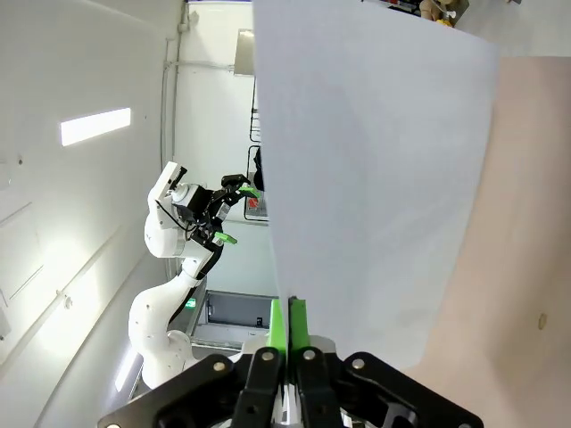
Does the spot at column 108, row 157 lie farther from the camera than the spot at column 19, row 119?

Yes

Identify whichever of the spot at column 141, row 201 and the spot at column 177, row 332 lies farther from the camera. Reply in plain English.

The spot at column 141, row 201 sits farther back.

between the spot at column 234, row 280 and the spot at column 28, row 240 which is further from camera
Reply in plain English.

The spot at column 234, row 280 is further.

